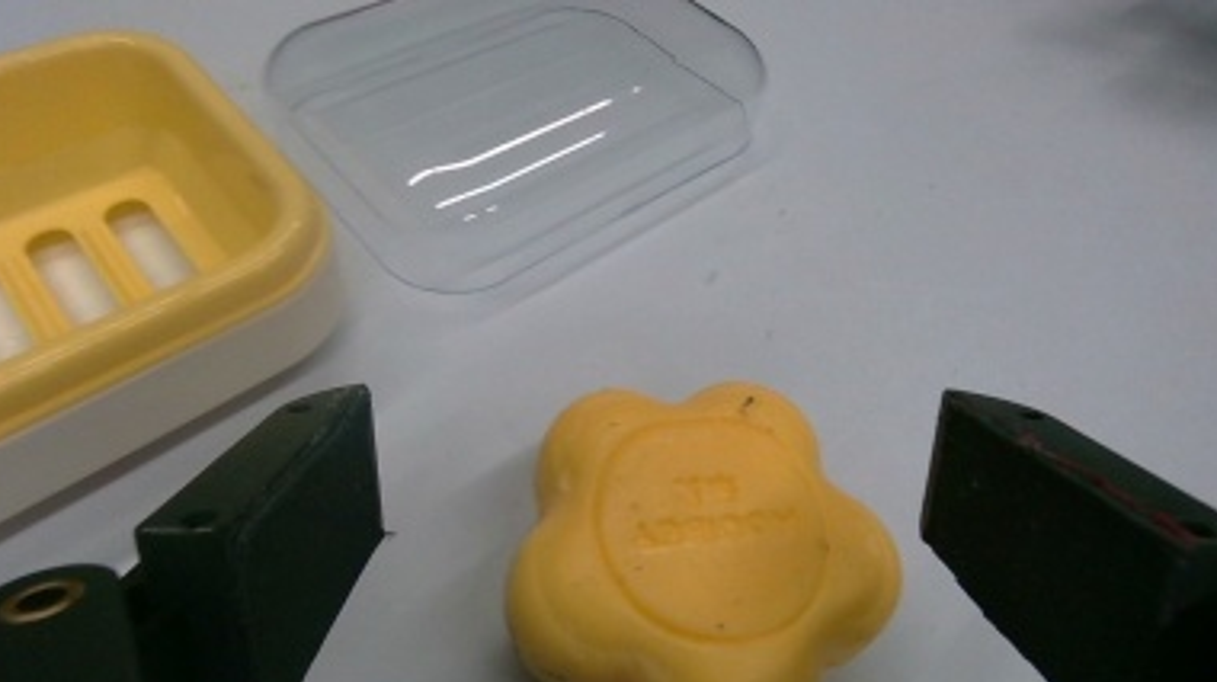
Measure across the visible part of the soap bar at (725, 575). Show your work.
Real size ≈ 6.0 cm
Edges: (536, 469), (860, 651)
Apparent size = sqrt((860 - 536)^2 + (651 - 469)^2) = 372 px
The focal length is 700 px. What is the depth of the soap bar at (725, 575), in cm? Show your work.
Distance = focal length * real size / apparent size = 700 * 6.0 / 372 = 11.3 cm
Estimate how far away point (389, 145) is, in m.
0.201
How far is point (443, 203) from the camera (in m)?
0.190
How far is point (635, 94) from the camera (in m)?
0.226
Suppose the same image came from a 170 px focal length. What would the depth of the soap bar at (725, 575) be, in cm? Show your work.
Distance = focal length * real size / apparent size = 170 * 6.0 / 372 = 2.7 cm
